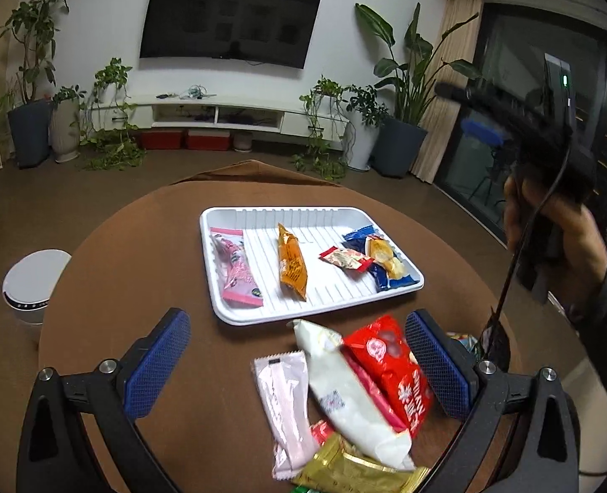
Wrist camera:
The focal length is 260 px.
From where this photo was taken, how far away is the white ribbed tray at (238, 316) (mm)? about 244 millimetres
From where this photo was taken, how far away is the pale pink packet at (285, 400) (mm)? about 202 millimetres
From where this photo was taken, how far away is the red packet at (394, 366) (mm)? about 200 millimetres
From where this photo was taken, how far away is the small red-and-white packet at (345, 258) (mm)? about 384 millimetres
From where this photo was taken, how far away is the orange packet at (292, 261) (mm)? about 333 millimetres
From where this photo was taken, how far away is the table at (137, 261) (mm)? about 295 millimetres
